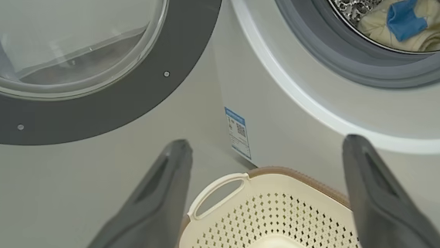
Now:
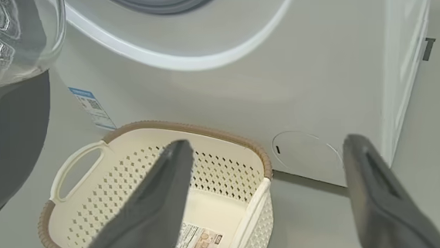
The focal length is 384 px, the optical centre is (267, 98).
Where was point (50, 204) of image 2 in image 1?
[187, 219]
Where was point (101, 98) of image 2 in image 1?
[250, 127]
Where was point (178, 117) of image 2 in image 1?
[322, 175]
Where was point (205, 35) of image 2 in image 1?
[393, 115]
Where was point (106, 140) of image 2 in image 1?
[250, 175]
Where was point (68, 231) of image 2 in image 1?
out of view
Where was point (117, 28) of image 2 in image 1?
[301, 75]
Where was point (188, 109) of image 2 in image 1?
[337, 173]
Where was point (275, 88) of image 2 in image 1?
out of view
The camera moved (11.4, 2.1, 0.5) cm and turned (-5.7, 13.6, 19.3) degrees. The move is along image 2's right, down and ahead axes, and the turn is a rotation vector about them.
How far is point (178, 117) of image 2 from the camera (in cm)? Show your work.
Match in image 1: (322, 175)
Lens distortion: small
With the camera's turn undone = (322, 175) rotated by (5.7, -13.6, -19.3) degrees = (247, 129)
Shift in x = 247 − 178 = 69 px
Pixels from centre = 247 − 267 = -20 px
Depth = (focal length × move right − pixels from centre × move ahead) / shift = (384 × 11.4 − (-20) × 0.5) / 69 = (4377.6 − (-10)) / 69 = 4387.6 / 69 = 63.6 cm
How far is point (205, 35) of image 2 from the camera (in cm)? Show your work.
Match in image 1: (393, 115)
Lens distortion: small
With the camera's turn undone = (393, 115) rotated by (5.7, -13.6, -19.3) degrees = (292, 51)
Shift in x = 292 − 205 = 87 px
Pixels from centre = 292 − 267 = 25 px
Depth = (focal length × move right − pixels from centre × move ahead) / shift = (384 × 11.4 − 25 × 0.5) / 87 = (4377.6 − 12.5) / 87 = 4365.1 / 87 = 50.2 cm
